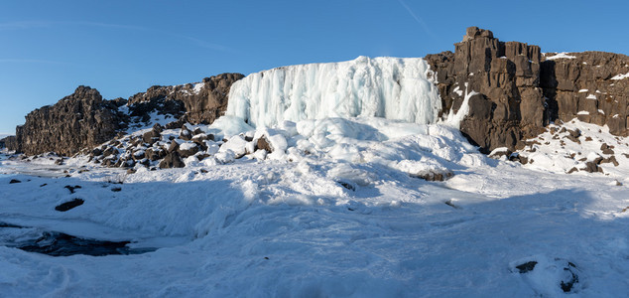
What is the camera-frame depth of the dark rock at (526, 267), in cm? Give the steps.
Edges: (516, 270), (537, 262)
True span parallel to the image plane ≈ 35.1 cm
Span in the image = sqrt((537 - 516)^2 + (270 - 262)^2) = 22 px
Focal length ≈ 340 px
Depth = focal length * true span / span in the image = 340 * 35.1 / 22 = 542.5 cm
